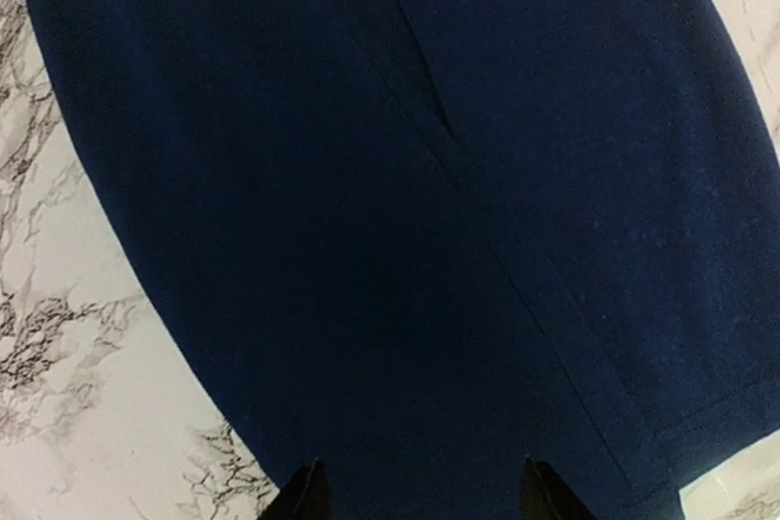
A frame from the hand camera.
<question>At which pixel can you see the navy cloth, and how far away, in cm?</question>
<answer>426,208, 13 centimetres</answer>
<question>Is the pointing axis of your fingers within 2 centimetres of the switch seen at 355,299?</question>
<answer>not in view</answer>
